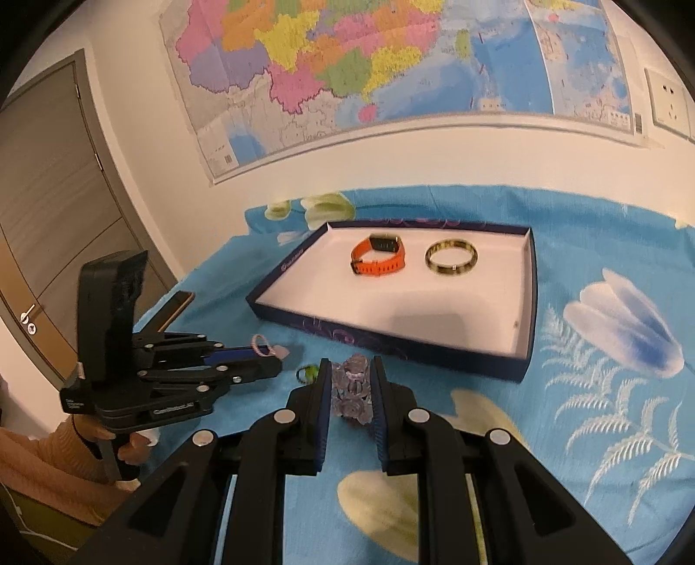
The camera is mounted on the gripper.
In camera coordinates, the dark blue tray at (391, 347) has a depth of 21.3 cm.
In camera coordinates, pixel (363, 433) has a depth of 17.6 cm.
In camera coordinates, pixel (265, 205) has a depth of 60.0 cm.
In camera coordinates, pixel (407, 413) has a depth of 8.0 cm.
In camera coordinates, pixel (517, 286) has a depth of 23.1 cm.
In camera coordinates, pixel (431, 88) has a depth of 27.1 cm.
